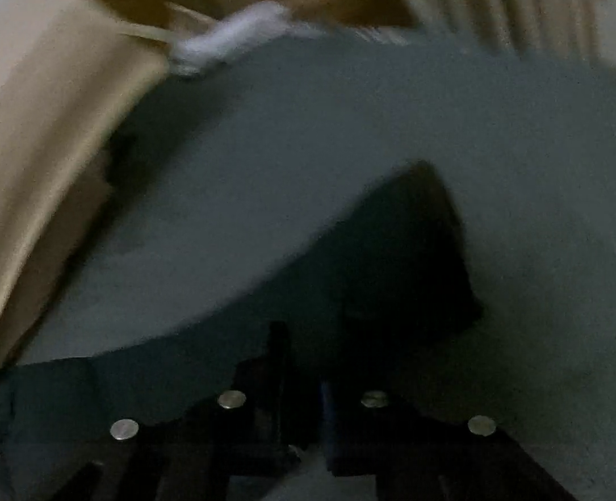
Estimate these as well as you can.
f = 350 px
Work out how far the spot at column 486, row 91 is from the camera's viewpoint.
12.2 inches
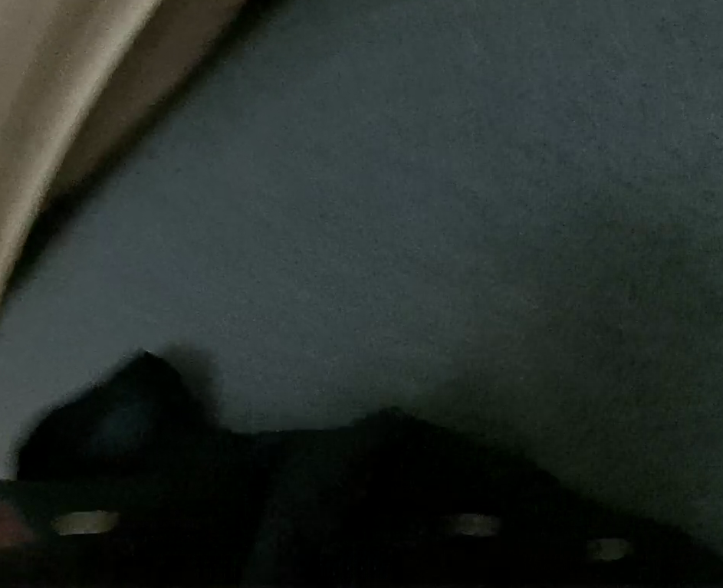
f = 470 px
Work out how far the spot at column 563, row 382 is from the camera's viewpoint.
5.6 inches
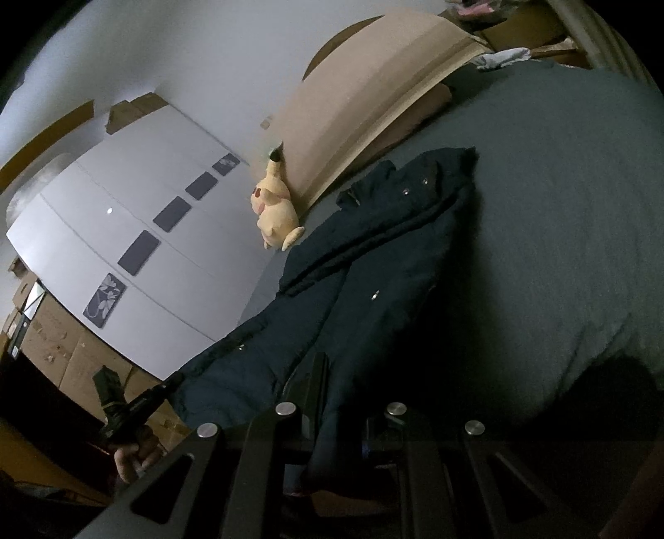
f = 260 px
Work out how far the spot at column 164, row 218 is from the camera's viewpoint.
61.2 inches
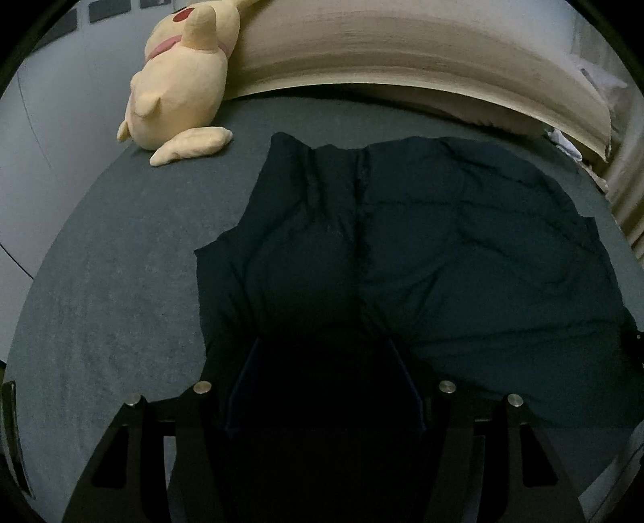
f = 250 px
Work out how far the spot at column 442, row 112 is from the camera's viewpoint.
16.6 inches
